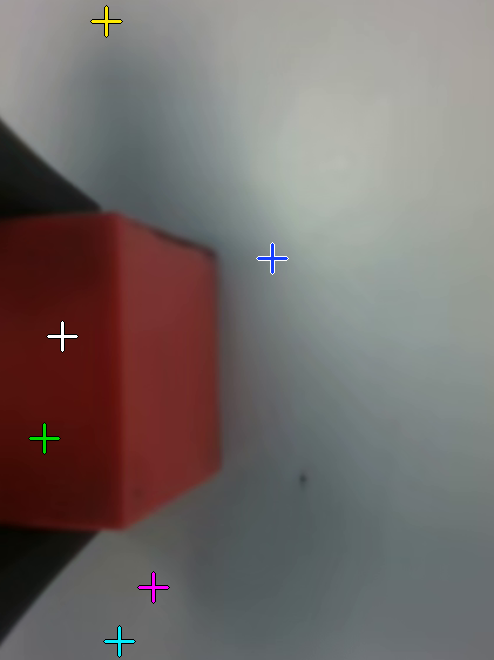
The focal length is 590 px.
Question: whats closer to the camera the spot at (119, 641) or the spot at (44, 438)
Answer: the spot at (44, 438)

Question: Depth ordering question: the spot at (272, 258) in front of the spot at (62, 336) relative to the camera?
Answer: no

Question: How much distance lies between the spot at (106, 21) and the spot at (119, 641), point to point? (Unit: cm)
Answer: about 14.1 centimeters

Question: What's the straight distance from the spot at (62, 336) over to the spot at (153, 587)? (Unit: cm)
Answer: about 7.2 centimeters

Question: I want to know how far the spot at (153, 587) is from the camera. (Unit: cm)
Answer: about 13.4 centimeters

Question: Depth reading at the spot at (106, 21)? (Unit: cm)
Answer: about 13.5 centimeters

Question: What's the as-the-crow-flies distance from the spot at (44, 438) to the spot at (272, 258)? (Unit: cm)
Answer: about 6.1 centimeters

